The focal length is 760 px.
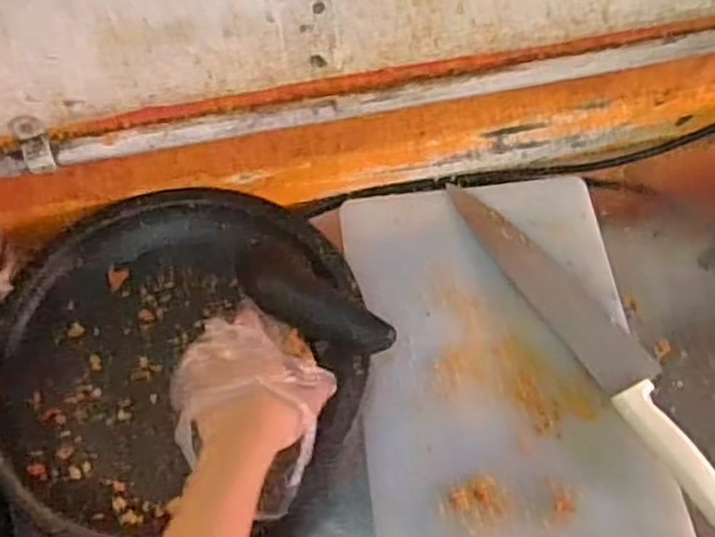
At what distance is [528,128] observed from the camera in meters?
0.69

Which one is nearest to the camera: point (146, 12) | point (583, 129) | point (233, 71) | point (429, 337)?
point (146, 12)

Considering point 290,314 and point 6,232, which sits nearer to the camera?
point 290,314

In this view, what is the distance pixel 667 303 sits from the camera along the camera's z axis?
65.9 cm

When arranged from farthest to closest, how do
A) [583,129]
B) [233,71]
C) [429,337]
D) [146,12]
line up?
[583,129] > [429,337] > [233,71] > [146,12]

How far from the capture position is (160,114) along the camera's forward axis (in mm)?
583

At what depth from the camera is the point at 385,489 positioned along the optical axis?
579 millimetres

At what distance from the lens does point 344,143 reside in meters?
0.66

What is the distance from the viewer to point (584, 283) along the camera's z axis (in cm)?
65.4

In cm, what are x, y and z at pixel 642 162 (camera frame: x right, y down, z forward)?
(27.9, -10.4, 74.0)

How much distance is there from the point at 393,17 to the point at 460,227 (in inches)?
8.25

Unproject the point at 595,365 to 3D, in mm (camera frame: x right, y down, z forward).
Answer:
(192, 78, 609)

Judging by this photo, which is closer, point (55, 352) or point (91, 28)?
point (91, 28)

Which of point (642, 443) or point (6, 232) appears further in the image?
point (6, 232)

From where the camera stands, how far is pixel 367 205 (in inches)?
28.21

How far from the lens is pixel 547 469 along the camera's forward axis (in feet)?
1.91

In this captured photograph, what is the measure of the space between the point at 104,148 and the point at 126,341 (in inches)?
6.16

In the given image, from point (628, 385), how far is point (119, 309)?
416 mm

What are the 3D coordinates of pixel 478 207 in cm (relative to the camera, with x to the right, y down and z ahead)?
(11.0, -5.5, 69.3)

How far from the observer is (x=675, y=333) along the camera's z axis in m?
0.65

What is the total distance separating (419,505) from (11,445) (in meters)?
0.30

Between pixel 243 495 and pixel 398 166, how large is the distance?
0.35 metres

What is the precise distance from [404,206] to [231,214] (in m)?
0.16
